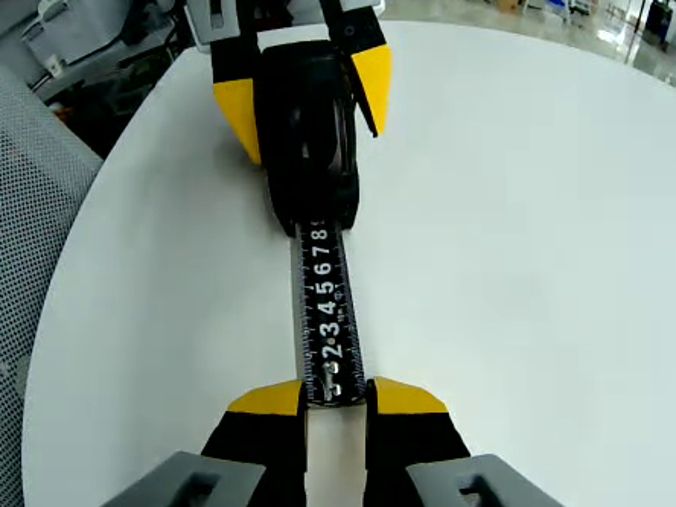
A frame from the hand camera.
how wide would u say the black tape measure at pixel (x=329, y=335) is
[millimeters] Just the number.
22
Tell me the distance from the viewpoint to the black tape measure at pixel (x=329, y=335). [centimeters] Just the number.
12.6
